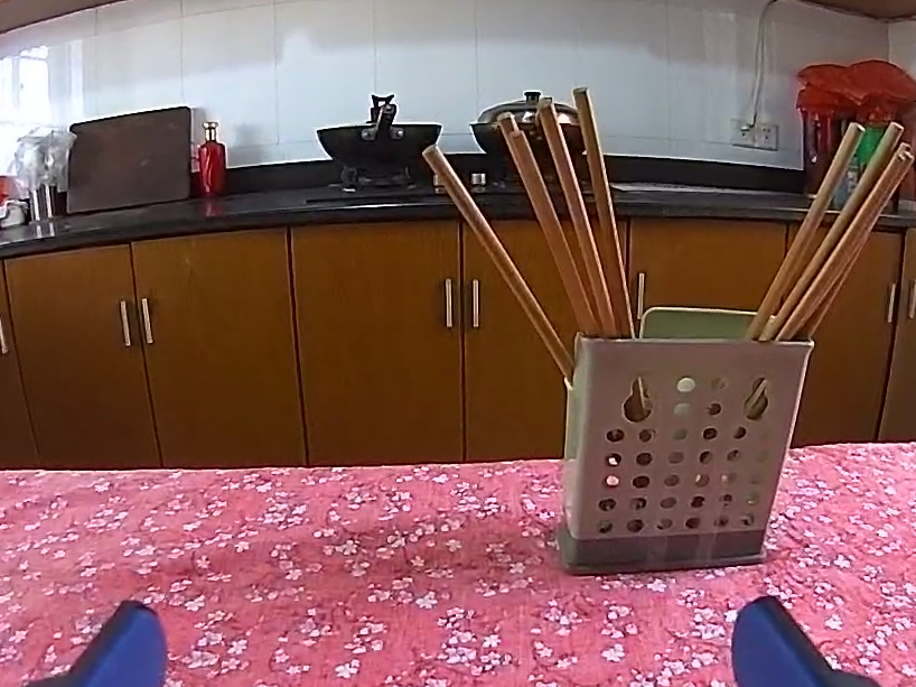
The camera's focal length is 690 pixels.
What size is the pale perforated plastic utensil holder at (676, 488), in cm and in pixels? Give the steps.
Real size ≈ 15.7 cm
Edge pixels: (675, 568), (694, 310)
Size in pixels = √((694 − 675)² + (568 − 310)²) = 259 px
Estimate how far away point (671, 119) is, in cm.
195.1
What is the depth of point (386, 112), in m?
1.485
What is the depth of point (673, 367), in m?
0.347
